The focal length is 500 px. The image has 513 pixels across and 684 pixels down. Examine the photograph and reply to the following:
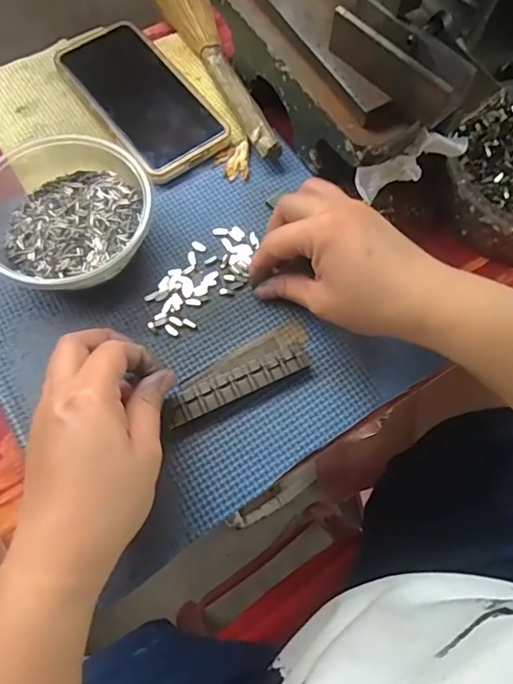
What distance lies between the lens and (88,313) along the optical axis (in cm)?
34.8

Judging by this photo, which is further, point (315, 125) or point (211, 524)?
point (315, 125)

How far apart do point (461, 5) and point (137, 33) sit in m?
0.26

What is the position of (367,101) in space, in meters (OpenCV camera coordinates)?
(0.071, -0.154, 0.321)

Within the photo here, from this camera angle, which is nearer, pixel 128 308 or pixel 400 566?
pixel 128 308

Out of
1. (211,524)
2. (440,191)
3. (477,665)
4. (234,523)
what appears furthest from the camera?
(234,523)

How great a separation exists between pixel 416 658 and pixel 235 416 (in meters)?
0.16

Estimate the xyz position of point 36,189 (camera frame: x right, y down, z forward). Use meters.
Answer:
(-0.159, -0.110, 0.363)

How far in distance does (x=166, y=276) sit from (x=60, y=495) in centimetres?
17.4

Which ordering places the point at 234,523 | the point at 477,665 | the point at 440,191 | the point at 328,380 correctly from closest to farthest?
the point at 477,665 < the point at 328,380 < the point at 440,191 < the point at 234,523

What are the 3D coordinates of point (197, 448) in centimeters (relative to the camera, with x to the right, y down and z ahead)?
(-3.7, 6.6, 31.3)

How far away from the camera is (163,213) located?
376mm

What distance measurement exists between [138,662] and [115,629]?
512mm

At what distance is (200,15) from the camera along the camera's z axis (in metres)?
0.44

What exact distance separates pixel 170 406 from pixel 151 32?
362 millimetres

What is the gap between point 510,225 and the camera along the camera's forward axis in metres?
0.35

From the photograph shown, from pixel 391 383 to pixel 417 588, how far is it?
0.514 ft

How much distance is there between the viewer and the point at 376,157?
329mm

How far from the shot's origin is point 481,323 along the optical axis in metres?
0.28

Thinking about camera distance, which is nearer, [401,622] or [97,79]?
[401,622]

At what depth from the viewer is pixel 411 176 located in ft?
1.19

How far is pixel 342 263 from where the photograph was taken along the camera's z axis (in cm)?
28.2

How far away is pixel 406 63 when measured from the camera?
0.30m
